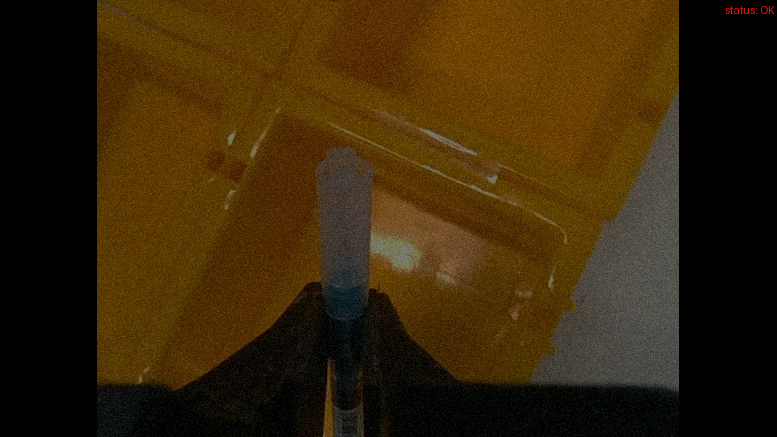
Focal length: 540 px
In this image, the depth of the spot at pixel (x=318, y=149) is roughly 195 mm.
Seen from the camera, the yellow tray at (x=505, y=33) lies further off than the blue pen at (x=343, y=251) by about 140 mm.
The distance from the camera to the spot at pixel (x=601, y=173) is 164 mm.
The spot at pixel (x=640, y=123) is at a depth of 164 mm.
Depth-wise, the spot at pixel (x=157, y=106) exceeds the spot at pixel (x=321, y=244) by 160 mm.
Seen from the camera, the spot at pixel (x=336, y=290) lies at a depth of 121 mm.
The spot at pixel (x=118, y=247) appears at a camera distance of 267 mm.
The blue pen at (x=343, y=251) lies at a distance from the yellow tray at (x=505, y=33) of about 179 mm.
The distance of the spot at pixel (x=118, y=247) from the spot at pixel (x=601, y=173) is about 229 mm.
